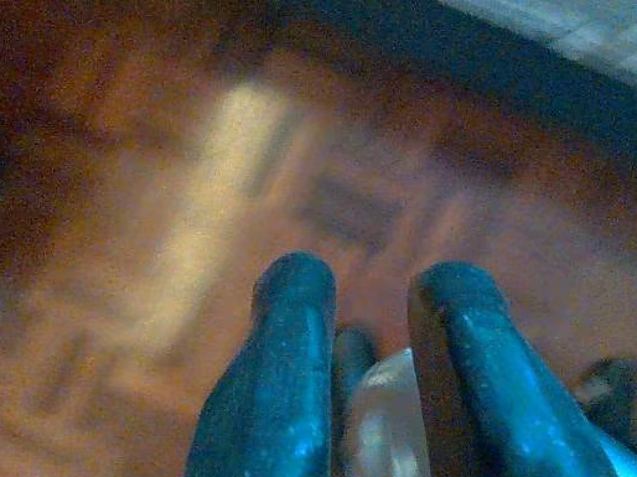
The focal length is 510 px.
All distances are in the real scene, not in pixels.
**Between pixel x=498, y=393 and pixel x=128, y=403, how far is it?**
~0.651 m

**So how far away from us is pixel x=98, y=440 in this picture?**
Close to 0.627 m.

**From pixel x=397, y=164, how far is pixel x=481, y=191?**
It comes to 0.114 m.

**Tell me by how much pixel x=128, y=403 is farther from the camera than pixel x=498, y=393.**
Estimated 0.566 m.

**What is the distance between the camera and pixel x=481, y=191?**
About 0.632 m.

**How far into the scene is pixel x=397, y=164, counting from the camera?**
Roughly 0.633 m from the viewpoint.

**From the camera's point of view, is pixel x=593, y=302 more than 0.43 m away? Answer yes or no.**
yes

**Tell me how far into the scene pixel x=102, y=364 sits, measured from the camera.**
0.628 m.

